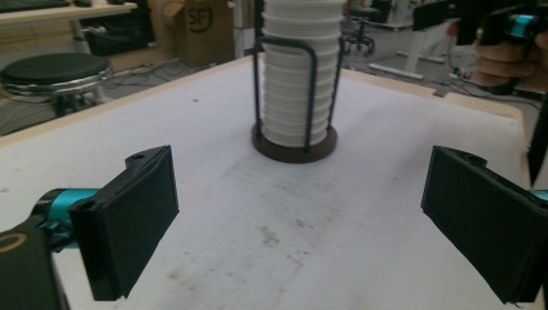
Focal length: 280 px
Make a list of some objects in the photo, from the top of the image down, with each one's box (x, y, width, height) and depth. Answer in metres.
stack of white cups: [262, 0, 82, 147]; 0.247 m
brown cardboard box: [163, 0, 71, 67]; 2.402 m
black office chair: [344, 0, 37, 56]; 3.093 m
brown cardboard box: [0, 22, 72, 31]; 1.539 m
black wire cup holder: [252, 36, 92, 127]; 0.312 m
black office chair: [0, 53, 112, 63]; 0.875 m

